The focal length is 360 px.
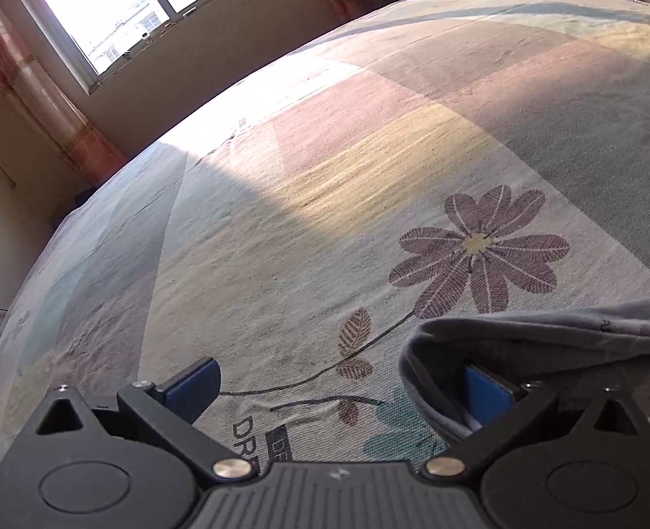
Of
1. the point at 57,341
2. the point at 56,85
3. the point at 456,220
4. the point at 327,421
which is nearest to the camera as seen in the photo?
the point at 327,421

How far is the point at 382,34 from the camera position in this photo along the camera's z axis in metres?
0.672

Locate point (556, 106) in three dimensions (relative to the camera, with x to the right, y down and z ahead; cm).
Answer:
(19.7, -13.8, 24.5)

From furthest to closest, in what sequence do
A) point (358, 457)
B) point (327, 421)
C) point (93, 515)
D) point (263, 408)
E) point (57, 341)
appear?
point (57, 341), point (263, 408), point (327, 421), point (358, 457), point (93, 515)

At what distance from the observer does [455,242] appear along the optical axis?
0.210m

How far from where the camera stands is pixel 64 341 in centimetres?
39.8

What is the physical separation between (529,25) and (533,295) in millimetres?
483

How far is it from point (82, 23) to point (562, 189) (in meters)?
2.710

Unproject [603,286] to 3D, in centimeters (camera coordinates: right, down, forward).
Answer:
(13.9, 1.0, 14.3)

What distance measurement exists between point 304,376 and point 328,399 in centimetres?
2.3

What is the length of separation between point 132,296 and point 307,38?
206.9 cm

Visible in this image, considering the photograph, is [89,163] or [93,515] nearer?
[93,515]

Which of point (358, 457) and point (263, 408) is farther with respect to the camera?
point (263, 408)

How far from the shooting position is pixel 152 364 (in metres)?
0.268

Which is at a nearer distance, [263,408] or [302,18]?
[263,408]

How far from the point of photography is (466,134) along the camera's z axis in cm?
27.5

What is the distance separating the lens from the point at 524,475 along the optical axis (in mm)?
52

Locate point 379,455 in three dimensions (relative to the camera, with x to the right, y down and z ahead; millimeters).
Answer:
(24, 87, 148)

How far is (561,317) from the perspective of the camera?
0.120 meters

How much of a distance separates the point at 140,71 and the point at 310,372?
232.5 cm

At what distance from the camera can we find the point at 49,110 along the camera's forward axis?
1.589 m

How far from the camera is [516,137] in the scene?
243 mm

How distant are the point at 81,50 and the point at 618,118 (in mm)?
2669
